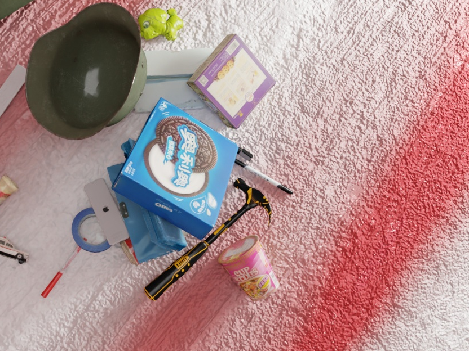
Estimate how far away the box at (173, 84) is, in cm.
111.2
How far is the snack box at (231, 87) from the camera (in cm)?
110.0
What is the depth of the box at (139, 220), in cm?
102.2
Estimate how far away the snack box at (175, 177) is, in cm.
99.7
